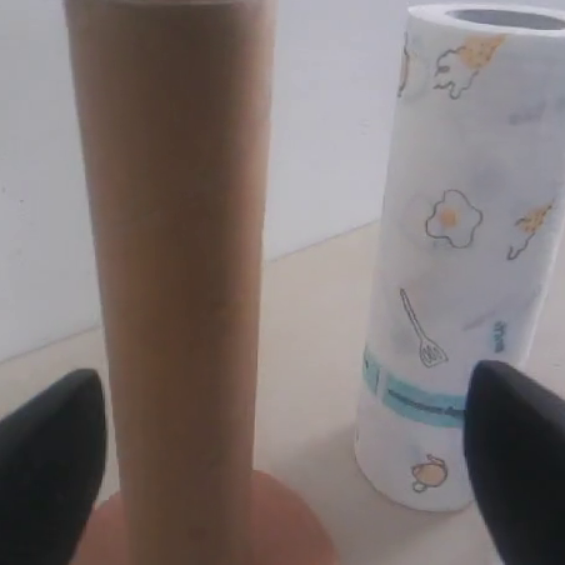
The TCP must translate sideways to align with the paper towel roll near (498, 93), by 3.0 inches right.
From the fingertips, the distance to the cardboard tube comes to 3.2 inches.
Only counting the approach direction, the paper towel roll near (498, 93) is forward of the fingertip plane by 5.2 inches.
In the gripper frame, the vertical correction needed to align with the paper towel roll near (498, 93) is 2.1 inches up.
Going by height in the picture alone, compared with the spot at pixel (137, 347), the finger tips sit lower.
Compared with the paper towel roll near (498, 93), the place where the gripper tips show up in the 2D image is lower.
